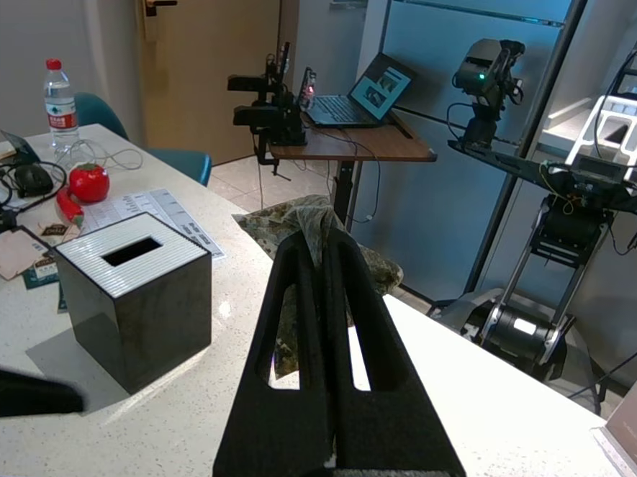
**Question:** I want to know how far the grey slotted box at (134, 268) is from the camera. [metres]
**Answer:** 0.536 m

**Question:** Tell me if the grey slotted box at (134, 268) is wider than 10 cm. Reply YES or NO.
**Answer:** YES

